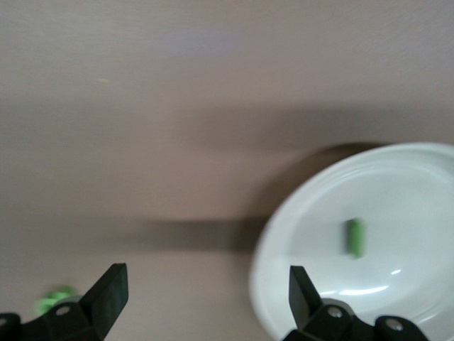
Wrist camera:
Input: Up-down offset from the TCP line to the beige plate @ column 425, row 185, per the wrist camera, in meters? No need to be exact.
Output: 0.05 up
Input: Does the beige plate @ column 425, row 185 appear on the right-hand side relative to the gripper? Yes or no?
Output: yes
Input: what depth is the beige plate @ column 425, row 185 at
Answer in meters. No need to be exact. Just the number.
Output: 0.20
